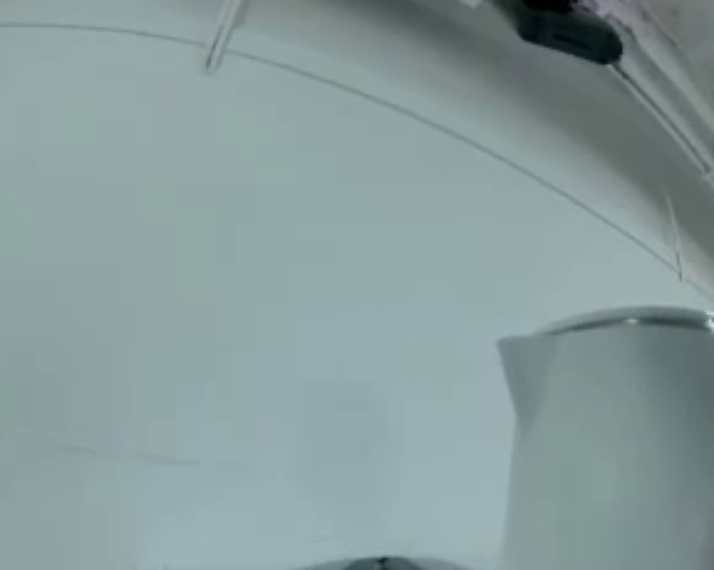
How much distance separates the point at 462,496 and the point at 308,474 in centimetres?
42.0

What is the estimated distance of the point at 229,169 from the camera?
954 mm

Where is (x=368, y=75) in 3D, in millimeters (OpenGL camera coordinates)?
(33, 738, -1289)

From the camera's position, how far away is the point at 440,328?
100.3 centimetres

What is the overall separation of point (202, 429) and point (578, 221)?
5.215 ft

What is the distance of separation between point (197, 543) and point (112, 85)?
46.60 inches

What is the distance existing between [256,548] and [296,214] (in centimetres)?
79.5

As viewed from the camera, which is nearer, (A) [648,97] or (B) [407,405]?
(B) [407,405]

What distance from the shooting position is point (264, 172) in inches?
38.90

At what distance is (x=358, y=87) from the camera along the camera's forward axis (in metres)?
1.241

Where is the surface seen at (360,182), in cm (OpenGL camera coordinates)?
(1.0, 29.6, -109.0)

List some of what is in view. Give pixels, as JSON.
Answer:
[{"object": "kettle", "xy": [623, 454]}]

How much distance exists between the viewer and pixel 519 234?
1278mm

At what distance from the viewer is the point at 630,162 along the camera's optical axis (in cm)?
198.1

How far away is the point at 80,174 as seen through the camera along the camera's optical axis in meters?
0.813

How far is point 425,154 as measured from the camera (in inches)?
48.64

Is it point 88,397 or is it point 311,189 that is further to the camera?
point 311,189

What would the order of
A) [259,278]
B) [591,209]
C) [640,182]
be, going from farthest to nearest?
[640,182]
[591,209]
[259,278]
